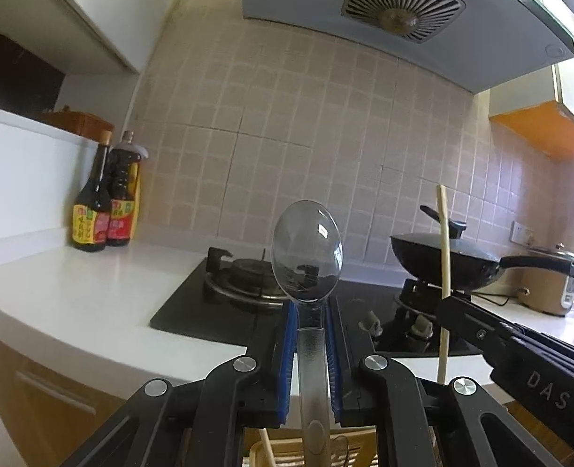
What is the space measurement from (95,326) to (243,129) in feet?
2.16

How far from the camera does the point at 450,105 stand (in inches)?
32.87

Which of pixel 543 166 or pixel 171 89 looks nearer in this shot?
pixel 171 89

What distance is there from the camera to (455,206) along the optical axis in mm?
879

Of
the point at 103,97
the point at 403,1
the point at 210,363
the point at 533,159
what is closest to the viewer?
the point at 210,363

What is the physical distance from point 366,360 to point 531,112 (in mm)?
1108

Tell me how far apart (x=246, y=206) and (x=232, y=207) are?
0.133 ft

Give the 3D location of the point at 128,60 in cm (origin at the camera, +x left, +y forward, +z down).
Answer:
(45.8, 61.9, -48.2)

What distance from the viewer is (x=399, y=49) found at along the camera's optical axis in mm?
764

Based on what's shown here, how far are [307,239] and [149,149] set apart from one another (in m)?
0.80

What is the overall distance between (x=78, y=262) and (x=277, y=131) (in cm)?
61.7

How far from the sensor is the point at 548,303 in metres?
0.69

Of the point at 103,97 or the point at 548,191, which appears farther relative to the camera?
the point at 548,191

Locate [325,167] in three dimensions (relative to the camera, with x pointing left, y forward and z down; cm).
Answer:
(-11.2, 82.2, -19.4)

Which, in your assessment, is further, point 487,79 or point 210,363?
point 487,79

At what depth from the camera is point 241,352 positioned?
315 millimetres

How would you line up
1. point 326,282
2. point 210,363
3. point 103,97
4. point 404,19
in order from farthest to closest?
point 103,97 → point 404,19 → point 210,363 → point 326,282

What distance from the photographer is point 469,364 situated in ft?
1.11

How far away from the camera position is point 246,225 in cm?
81.9

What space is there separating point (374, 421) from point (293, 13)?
0.97 meters

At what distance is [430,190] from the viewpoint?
86.3 centimetres

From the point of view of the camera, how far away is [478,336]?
109mm

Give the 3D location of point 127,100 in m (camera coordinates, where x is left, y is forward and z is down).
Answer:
(0.491, 0.712, -0.397)
